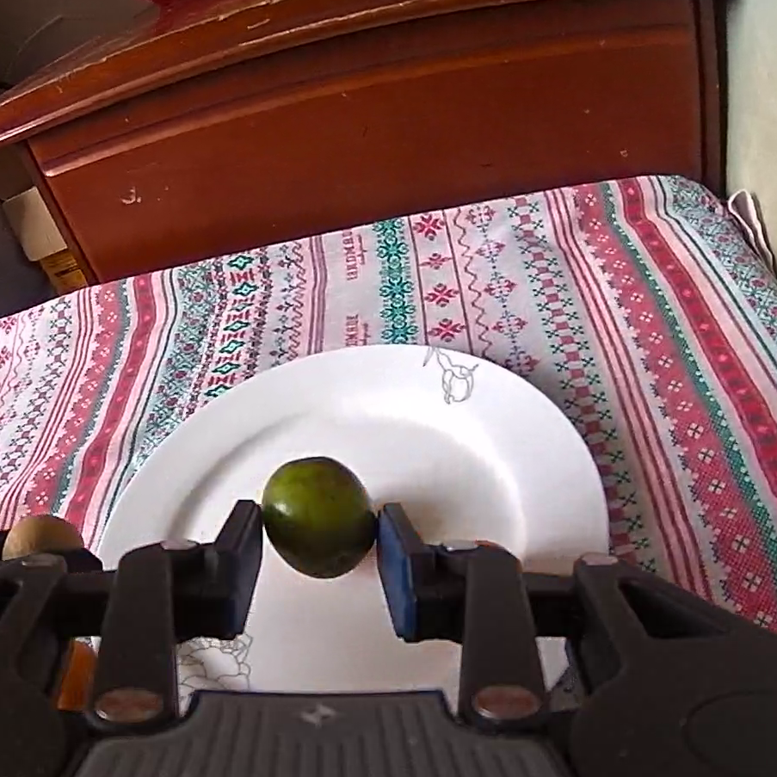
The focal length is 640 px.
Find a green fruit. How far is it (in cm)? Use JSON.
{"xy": [317, 528], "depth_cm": 14.0}
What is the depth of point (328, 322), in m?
0.351
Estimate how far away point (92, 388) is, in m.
0.376
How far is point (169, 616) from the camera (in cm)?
7.6
